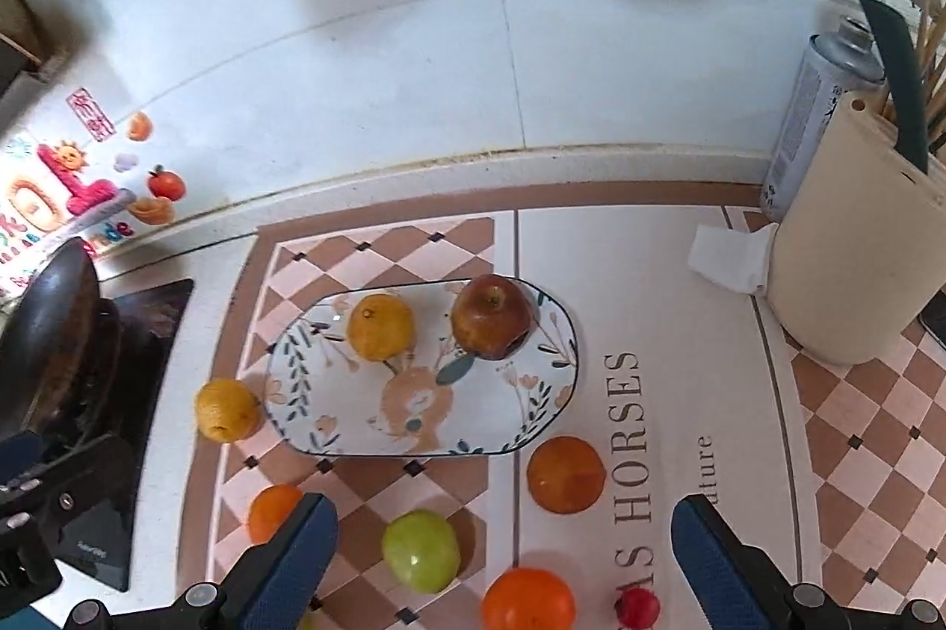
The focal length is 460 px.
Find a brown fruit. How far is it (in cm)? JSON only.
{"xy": [491, 312], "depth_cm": 34.9}
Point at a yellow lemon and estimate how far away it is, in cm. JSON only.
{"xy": [379, 322], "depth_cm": 36.7}
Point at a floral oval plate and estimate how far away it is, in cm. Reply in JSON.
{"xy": [433, 399], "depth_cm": 38.8}
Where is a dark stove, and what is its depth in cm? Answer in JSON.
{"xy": [146, 308], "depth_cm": 51.0}
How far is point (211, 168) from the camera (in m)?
0.436
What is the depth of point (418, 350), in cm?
41.0
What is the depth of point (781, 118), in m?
0.371
